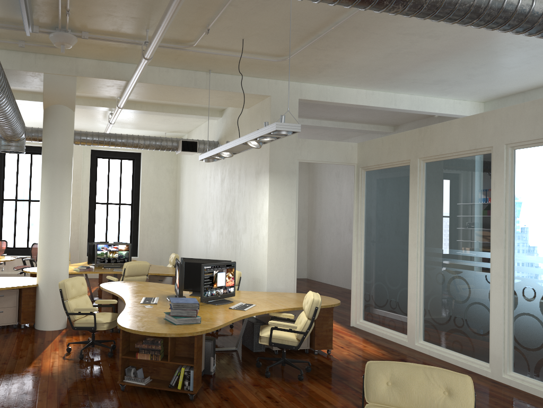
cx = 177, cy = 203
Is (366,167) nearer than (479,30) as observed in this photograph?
No

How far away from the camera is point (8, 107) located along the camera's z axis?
6.90m

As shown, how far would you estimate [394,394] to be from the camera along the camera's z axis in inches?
115

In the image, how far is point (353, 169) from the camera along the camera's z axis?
13.8 meters

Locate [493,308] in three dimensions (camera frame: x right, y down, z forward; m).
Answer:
(3.99, 1.32, 5.94)

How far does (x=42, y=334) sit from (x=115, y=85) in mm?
4276

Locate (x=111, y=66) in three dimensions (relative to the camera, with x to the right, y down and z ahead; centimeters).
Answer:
(-109, -226, 775)

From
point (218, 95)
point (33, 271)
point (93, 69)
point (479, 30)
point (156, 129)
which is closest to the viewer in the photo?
point (479, 30)

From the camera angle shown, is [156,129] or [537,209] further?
[156,129]

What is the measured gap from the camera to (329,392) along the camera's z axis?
5256 mm

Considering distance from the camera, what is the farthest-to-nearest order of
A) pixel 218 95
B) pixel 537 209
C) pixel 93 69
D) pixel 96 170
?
1. pixel 96 170
2. pixel 218 95
3. pixel 93 69
4. pixel 537 209

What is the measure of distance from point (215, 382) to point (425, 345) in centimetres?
363

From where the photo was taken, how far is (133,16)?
600cm

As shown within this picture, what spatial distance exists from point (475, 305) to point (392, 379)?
13.9 ft

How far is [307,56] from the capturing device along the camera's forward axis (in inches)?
285

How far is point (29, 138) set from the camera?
10.1 m

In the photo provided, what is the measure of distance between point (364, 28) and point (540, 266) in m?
3.56

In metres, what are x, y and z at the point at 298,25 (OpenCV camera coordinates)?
(1.56, -2.31, 6.09)

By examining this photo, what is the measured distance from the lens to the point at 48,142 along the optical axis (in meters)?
7.79

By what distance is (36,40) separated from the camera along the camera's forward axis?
6904mm

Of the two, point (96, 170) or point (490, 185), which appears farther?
point (96, 170)

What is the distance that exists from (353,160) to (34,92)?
657 centimetres

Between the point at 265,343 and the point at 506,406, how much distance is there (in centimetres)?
258
